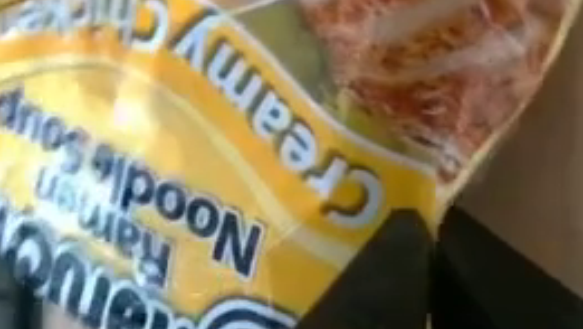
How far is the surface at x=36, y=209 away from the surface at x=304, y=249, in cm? 5.5
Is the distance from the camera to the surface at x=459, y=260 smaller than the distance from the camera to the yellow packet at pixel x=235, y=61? yep
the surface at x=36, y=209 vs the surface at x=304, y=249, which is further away surface at x=36, y=209
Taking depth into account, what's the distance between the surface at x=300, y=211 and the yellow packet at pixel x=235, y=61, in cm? 2.5
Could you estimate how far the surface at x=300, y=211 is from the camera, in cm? 10.7
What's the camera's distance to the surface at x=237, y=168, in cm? 11.2
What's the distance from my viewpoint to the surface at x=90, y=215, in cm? 12.8
